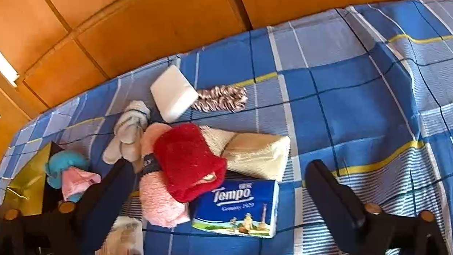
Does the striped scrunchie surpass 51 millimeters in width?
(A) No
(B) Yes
(A)
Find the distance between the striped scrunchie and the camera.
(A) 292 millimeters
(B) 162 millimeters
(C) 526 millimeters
(A)
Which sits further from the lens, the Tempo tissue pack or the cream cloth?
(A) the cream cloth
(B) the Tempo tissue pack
(A)
